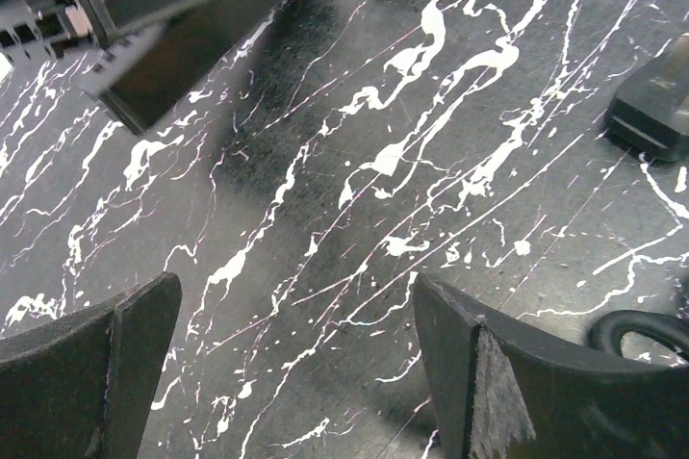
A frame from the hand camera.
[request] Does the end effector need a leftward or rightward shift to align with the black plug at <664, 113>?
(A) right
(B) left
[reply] (A)
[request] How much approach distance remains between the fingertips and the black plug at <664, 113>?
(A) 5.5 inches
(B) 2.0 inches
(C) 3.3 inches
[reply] (B)
